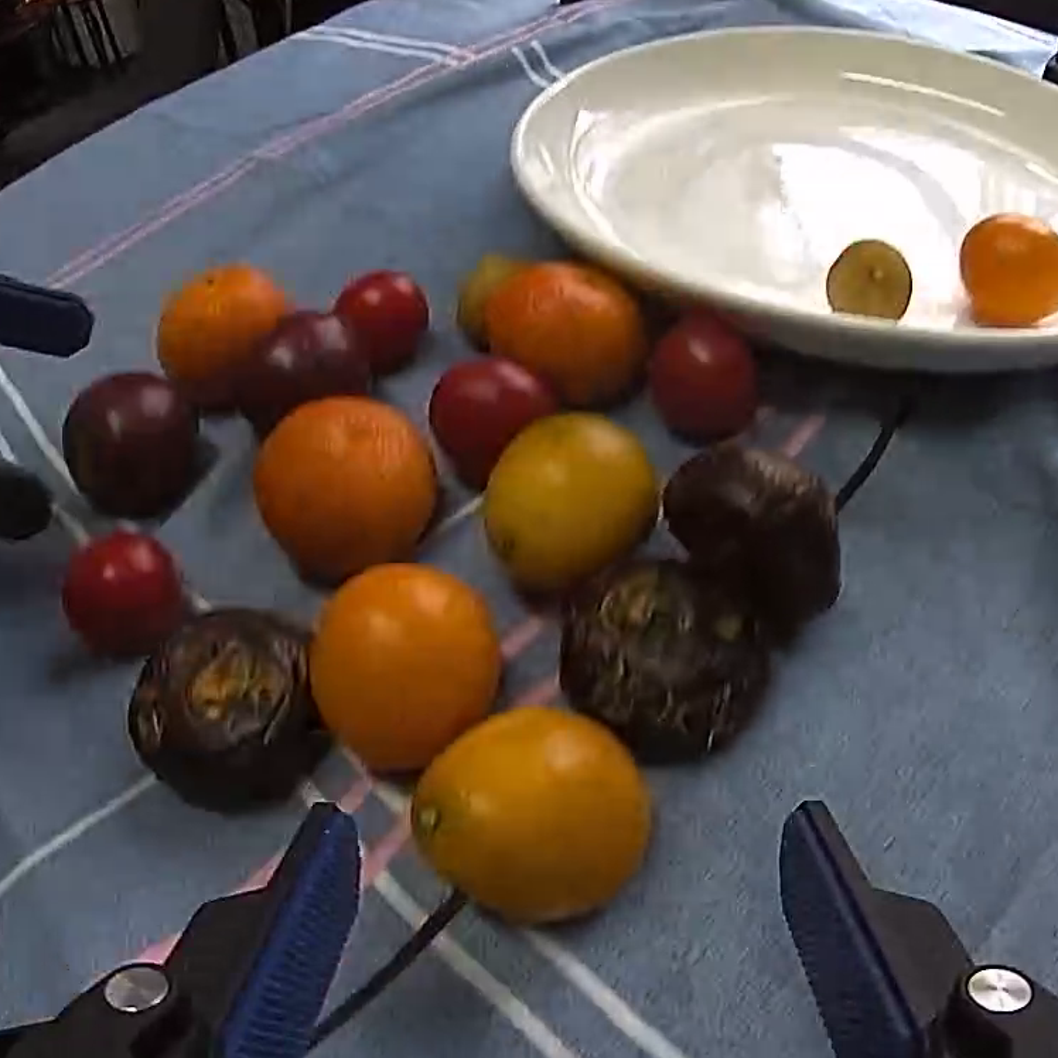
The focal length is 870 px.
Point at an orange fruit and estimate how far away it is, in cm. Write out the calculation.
Pixel: (406, 665)
Endpoints: (326, 723), (478, 597)
Apparent size = √((478 − 326)² + (723 − 597)²) = 197 px
True size ≈ 3.8 cm
Distance = focal length × true size / apparent size = 870 × 3.8 / 197 = 16.8 cm
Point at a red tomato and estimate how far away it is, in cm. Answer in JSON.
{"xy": [123, 583], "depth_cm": 18.9}
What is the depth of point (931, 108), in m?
0.326
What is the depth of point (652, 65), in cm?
33.5
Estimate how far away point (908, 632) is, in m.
0.184
